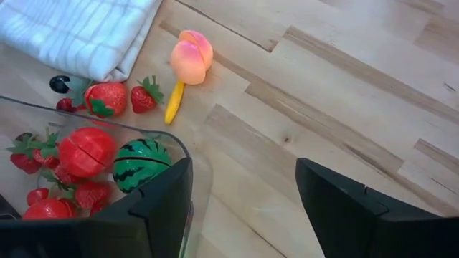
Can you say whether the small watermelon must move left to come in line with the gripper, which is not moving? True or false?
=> false
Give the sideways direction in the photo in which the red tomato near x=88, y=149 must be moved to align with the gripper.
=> right
